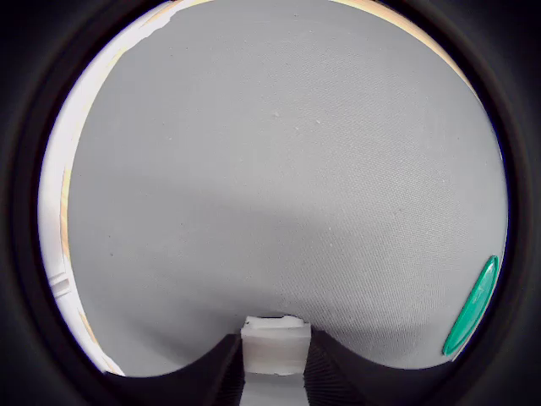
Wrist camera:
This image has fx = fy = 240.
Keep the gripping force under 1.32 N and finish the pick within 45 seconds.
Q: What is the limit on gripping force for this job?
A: Under 1.32 N
Q: What distance is there between the spot located at (273, 346) and pixel (211, 106)?
A: 8.9 centimeters
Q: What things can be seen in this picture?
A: A grey surface, a glossy green object, a pale edging strip and a whitish blocky part at the bottom.
Q: Checking: how far is pixel (442, 205) from pixel (249, 129)?
A: 8.2 centimeters
Q: Estimate the real-world distance between pixel (297, 211) and pixel (309, 206).
A: 0.4 centimeters
Q: Estimate the distance from the camera to the spot located at (273, 346).
A: 6.7 centimeters
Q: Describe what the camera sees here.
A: A round, wide-angle view with a dark border looks onto a mostly plain grey surface with a fine texture. A shiny green object lies near the right edge, and a pale strip curves along the left. A whitish, blocky part of what looks like the gripper comes in at the bottom centre.
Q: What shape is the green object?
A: A long, narrow oval
